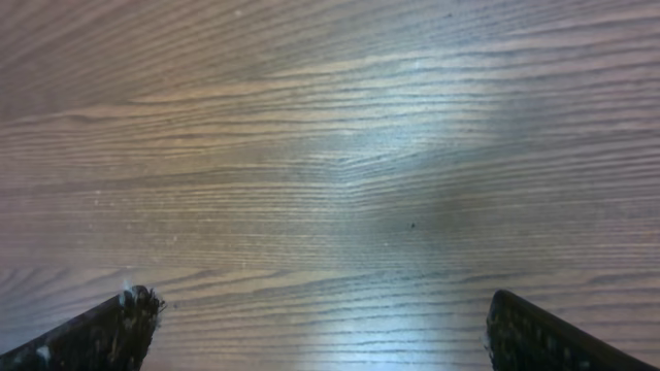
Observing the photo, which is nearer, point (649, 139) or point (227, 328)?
point (649, 139)

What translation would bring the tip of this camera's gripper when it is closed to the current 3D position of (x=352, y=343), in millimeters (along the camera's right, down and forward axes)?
(21, 98, 182)

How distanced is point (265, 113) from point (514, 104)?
18.4cm

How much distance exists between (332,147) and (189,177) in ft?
0.449

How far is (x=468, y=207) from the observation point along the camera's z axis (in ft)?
0.787

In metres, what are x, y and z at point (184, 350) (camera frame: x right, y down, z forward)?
(-0.141, 0.165, 0.328)

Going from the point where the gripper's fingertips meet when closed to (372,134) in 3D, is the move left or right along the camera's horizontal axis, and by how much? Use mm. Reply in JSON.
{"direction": "right", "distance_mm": 35}

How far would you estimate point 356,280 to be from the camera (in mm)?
270

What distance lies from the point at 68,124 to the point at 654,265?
499 millimetres

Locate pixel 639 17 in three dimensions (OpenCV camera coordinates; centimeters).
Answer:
(18.9, -10.1, 20.1)

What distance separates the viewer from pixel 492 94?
0.227 m

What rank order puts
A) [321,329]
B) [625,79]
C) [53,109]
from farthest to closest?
[53,109]
[321,329]
[625,79]

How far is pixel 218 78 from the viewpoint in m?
0.283

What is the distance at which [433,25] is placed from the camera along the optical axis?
0.232 metres

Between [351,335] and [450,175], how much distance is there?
0.501 ft

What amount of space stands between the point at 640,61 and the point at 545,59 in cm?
5.2

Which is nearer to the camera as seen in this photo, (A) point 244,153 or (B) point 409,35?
(B) point 409,35

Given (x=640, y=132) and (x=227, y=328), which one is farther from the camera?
(x=227, y=328)

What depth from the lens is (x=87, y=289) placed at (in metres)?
0.354

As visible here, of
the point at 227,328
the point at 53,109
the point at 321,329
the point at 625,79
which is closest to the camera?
the point at 625,79

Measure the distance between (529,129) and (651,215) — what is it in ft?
0.298

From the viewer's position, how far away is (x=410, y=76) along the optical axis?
0.241 m

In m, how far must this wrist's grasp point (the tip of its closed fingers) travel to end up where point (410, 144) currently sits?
0.175

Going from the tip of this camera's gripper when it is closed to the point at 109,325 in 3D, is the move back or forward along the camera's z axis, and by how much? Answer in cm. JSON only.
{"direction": "back", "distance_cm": 2.2}

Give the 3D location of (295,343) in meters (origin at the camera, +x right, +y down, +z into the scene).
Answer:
(-0.028, 0.140, 0.292)

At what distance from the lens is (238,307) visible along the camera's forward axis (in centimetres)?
30.4

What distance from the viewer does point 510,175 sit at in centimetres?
23.0
